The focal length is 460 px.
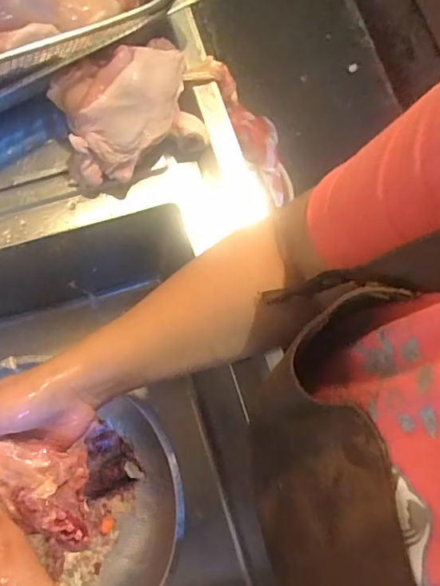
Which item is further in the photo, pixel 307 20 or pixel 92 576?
pixel 307 20

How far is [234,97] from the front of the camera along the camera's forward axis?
47.7 cm

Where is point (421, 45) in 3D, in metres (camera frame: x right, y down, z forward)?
(0.581, -0.754, 1.547)

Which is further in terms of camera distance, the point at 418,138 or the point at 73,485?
the point at 73,485

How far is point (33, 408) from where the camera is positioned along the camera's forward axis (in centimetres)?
31.4

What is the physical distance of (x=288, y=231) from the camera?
0.337 m

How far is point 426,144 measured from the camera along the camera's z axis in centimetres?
23.2

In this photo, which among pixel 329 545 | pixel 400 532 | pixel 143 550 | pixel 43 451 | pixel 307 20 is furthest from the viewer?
pixel 307 20

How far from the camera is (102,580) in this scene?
0.507 meters

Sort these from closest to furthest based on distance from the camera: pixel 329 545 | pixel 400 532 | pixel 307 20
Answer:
pixel 400 532, pixel 329 545, pixel 307 20

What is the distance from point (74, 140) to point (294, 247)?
20.8 cm

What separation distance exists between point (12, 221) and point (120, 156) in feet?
0.390

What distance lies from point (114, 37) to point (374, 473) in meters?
0.387

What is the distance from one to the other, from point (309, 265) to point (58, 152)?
0.862 feet

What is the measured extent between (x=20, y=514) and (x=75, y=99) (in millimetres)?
334

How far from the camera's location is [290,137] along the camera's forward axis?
1.559m

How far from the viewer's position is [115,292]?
0.588 metres

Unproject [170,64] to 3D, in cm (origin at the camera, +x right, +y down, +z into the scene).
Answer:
(-4.9, -20.3, 40.7)

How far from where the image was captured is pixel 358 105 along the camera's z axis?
5.301ft

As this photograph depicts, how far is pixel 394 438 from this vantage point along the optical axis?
0.230m

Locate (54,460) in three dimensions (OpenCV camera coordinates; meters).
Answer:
(-0.126, 0.124, 0.321)

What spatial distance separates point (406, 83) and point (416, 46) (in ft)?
0.340

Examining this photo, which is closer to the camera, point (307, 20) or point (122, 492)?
point (122, 492)
